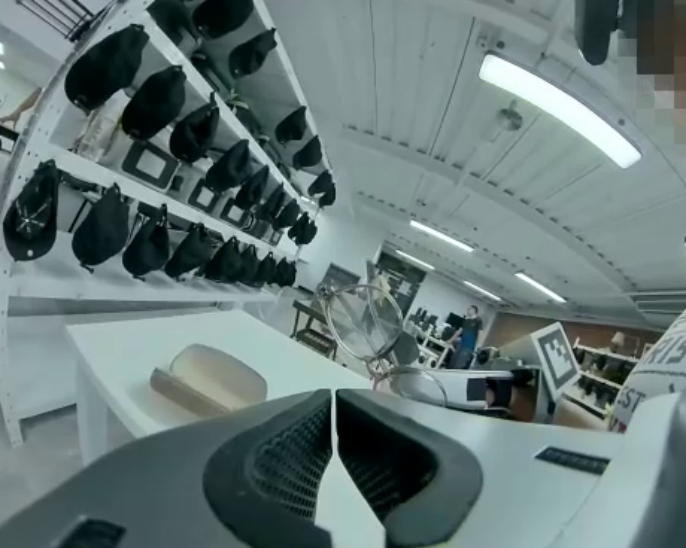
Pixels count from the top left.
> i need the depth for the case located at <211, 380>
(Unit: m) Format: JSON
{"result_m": 0.32}
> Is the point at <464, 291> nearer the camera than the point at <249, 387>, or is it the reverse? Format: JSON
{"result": "point at <249, 387>"}
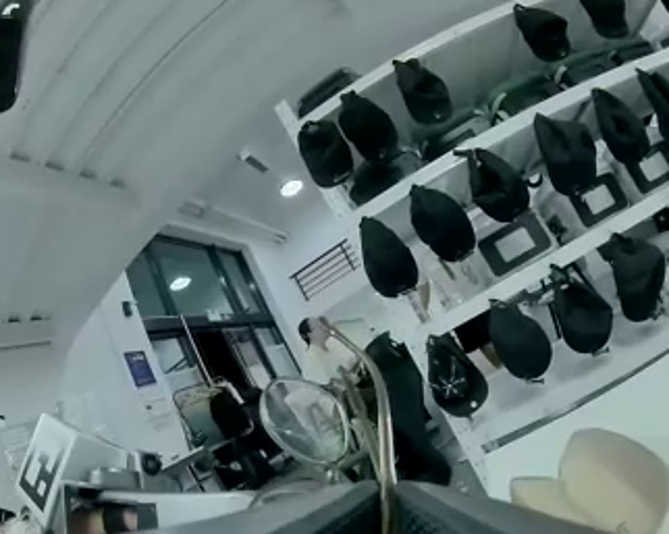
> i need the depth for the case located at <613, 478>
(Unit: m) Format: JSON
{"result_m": 0.19}
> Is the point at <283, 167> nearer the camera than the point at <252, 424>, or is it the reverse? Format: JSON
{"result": "point at <252, 424>"}
